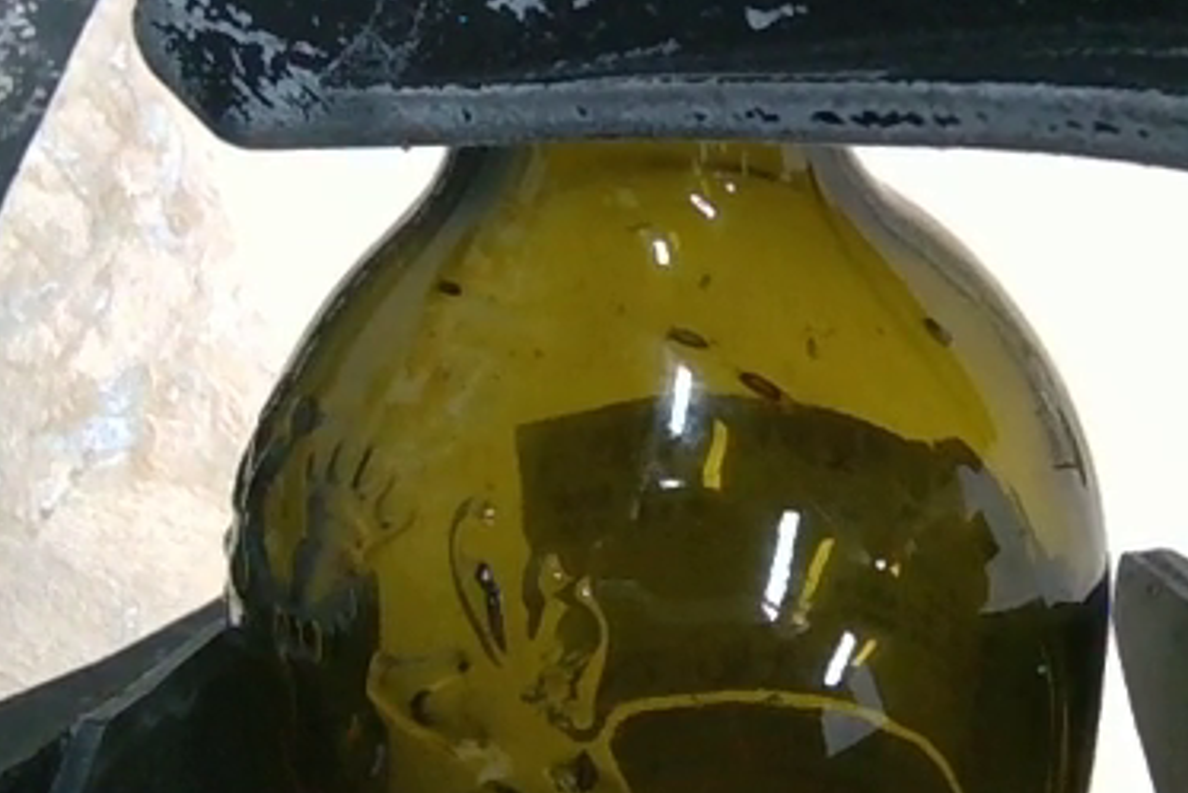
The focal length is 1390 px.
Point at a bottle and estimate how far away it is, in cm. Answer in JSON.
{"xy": [667, 530], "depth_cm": 9.1}
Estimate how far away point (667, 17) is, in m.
0.08
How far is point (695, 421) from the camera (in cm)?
9.2
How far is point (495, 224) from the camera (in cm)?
9.6
